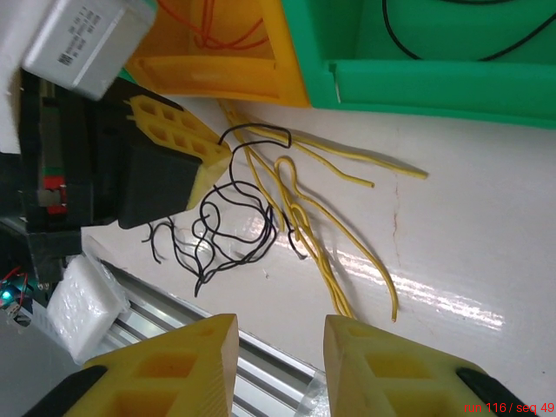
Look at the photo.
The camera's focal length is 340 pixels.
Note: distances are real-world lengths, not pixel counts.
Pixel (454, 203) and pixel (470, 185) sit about 1.2 cm from each other.
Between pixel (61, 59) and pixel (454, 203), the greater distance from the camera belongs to pixel (454, 203).
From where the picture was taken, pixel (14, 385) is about 50.7 cm away.
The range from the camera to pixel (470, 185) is 17.5 cm.
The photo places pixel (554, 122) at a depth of 13.0 cm.
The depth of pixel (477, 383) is 5.9 cm.
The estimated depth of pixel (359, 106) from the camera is 16.1 cm.
